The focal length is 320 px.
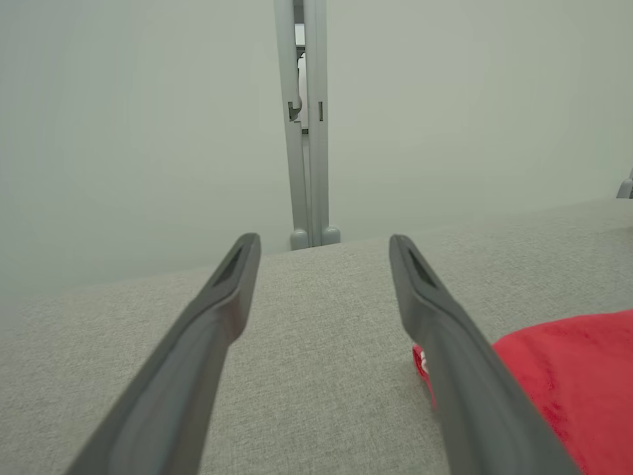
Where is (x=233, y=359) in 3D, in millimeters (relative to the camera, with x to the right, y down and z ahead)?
(-60, 88, 235)

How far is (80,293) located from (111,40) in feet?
1.298

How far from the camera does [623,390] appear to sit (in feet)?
0.593

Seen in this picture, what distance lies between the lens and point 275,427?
0.625 ft

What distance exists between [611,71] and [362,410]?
96.3 cm

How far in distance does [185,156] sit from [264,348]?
0.456 m

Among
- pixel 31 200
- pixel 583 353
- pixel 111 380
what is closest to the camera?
pixel 583 353

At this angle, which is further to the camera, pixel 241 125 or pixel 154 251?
pixel 154 251

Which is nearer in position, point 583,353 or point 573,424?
point 573,424

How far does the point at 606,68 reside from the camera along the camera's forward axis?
2.289 ft

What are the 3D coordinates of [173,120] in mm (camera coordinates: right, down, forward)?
(-250, -205, 548)

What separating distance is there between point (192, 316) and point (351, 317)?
8.20 inches

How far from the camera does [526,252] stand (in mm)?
351

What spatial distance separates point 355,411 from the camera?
19.7 cm

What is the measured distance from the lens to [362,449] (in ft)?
0.584

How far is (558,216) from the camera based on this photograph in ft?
1.452

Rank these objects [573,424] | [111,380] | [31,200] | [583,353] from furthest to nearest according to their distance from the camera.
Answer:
[31,200] → [111,380] → [583,353] → [573,424]

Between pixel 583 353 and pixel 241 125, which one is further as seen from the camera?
pixel 241 125

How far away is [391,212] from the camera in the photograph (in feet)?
2.412

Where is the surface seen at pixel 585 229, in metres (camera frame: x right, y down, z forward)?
(0.340, -0.010, 0.399)

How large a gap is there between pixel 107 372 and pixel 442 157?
27.18 inches

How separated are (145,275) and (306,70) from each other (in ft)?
1.699

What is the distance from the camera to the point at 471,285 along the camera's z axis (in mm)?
298
